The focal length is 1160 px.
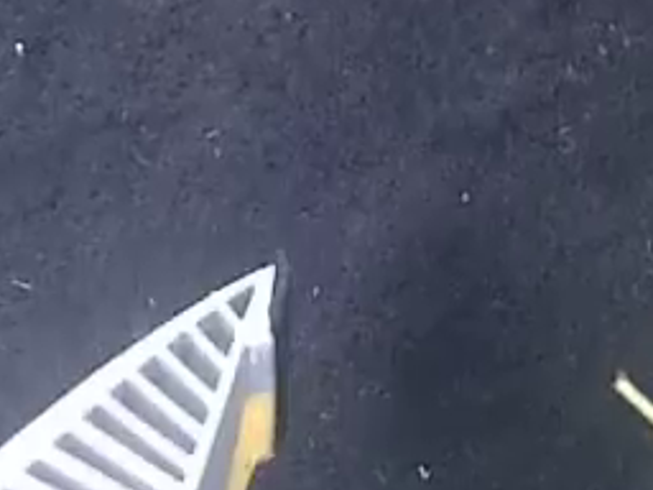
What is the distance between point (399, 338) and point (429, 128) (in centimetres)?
3.0

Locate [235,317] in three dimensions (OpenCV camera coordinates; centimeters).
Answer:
(-1.0, 0.8, 12.5)

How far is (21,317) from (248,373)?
0.056m

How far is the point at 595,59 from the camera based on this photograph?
6.44 inches

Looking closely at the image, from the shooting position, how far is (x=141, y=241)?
16.4 centimetres

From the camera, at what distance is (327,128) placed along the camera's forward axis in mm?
164

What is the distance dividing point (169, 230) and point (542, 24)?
0.061 meters

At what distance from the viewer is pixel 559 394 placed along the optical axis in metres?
0.162

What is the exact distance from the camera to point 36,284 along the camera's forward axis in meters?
0.164

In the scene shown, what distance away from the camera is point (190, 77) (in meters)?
0.165

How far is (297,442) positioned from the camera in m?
0.162

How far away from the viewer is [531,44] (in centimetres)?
16.4

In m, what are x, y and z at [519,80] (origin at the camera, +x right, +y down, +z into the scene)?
(0.028, -0.024, 0.164)

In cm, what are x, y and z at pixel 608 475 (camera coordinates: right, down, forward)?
(3.9, 3.2, 16.1)

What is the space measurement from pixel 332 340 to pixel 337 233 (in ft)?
0.049

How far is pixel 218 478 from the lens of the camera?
0.109 metres

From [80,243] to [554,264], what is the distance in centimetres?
6.6

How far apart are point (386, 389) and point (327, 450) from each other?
0.011 meters
